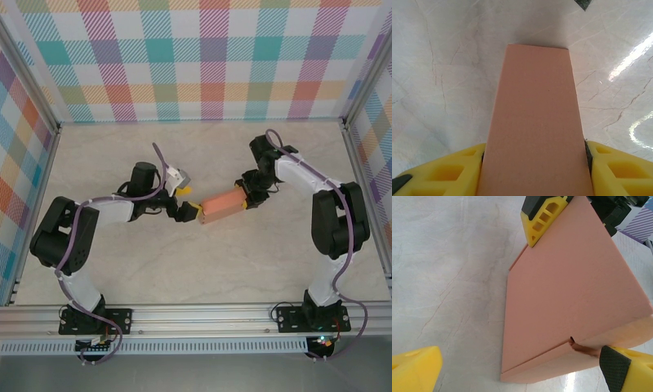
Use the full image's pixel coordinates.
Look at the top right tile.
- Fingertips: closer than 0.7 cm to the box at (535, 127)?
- No.
